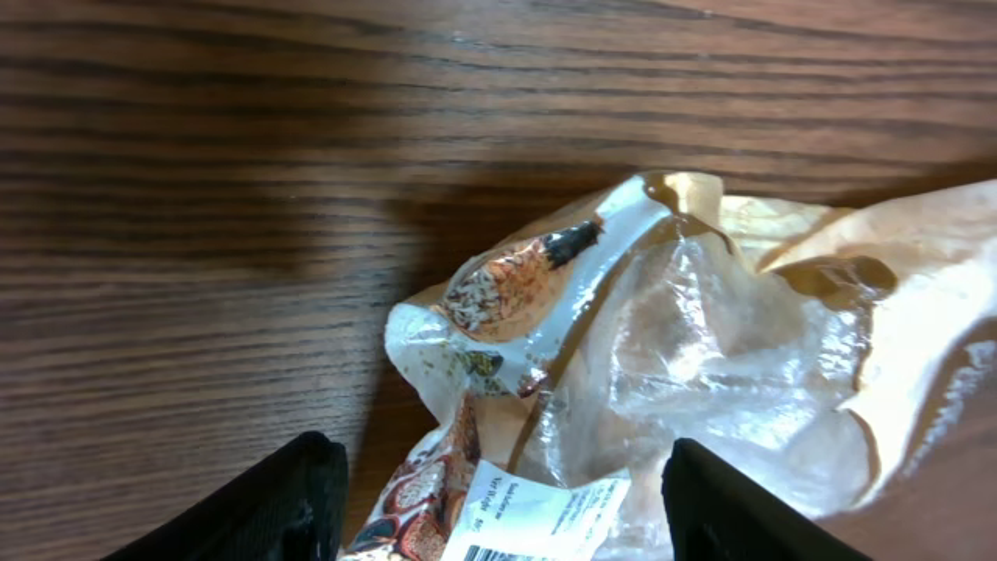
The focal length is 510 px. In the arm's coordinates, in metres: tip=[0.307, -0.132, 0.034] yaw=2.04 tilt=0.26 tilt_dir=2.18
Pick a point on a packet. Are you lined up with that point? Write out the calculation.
Packet: at (690, 312)
Going straight down, the gripper lands at: (478, 412)
Offset right in the image ≈ 0.051 m
Offset up in the image ≈ 0.016 m
Image right, in the arm's axes = (cos(yaw), sin(yaw)) = (cos(2.04), sin(2.04)) = (-0.452, 0.892)
Image up, in the arm's axes = (-sin(yaw), cos(yaw)) = (-0.892, -0.452)
Move = offset right × image right + offset up × image up = 0.051 × (-0.452, 0.892) + 0.016 × (-0.892, -0.452) = (-0.037, 0.038) m
Goal = tip + move = (0.307, -0.132) + (-0.037, 0.038) = (0.270, -0.094) m
Length of the move = √((-0.037)² + 0.038²) = 0.053 m
Lined up (within 0.02 m)? 0.053 ≥ 0.02, so no
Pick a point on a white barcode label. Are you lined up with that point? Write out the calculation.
White barcode label: at (527, 521)
Going straight down, the gripper lands at: (478, 412)
Offset right in the image ≈ 0.011 m
Offset up in the image ≈ -0.031 m
Image right, in the arm's axes = (cos(yaw), sin(yaw)) = (cos(2.04), sin(2.04)) = (-0.452, 0.892)
Image up, in the arm's axes = (-sin(yaw), cos(yaw)) = (-0.892, -0.452)
Move = offset right × image right + offset up × image up = 0.011 × (-0.452, 0.892) + (-0.031) × (-0.892, -0.452) = (0.023, 0.024) m
Goal = tip + move = (0.307, -0.132) + (0.023, 0.024) = (0.330, -0.108) m
Length of the move = √(0.023² + 0.024²) = 0.033 m
Lined up (within 0.02 m)? 0.033 ≥ 0.02, so no
